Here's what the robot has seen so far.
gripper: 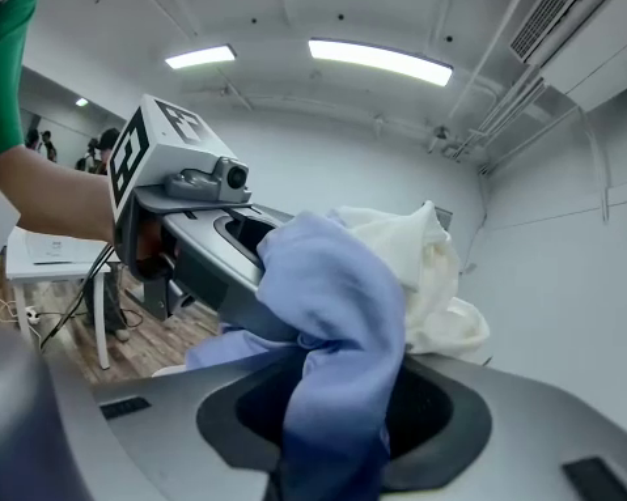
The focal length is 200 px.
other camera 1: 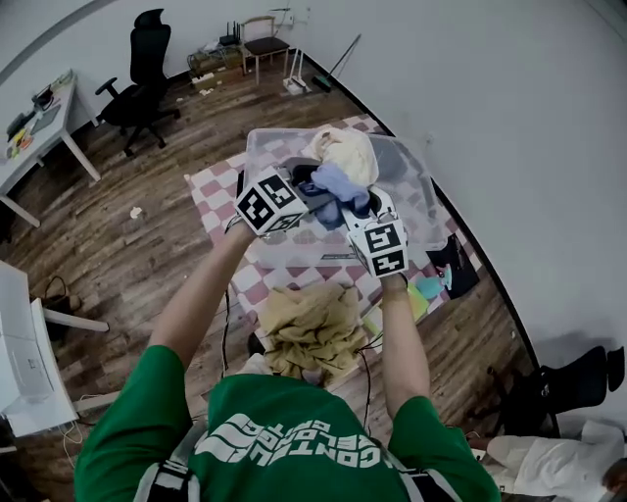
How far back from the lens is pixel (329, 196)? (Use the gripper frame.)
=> about 2.70 metres
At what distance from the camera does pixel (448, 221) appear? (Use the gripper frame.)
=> about 2.26 metres
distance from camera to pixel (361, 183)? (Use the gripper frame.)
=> about 2.57 metres
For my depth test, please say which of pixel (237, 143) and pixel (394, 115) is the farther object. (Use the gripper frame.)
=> pixel (237, 143)
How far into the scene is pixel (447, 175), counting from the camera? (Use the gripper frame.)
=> about 2.25 metres
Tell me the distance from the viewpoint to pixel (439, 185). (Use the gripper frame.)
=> about 2.29 metres
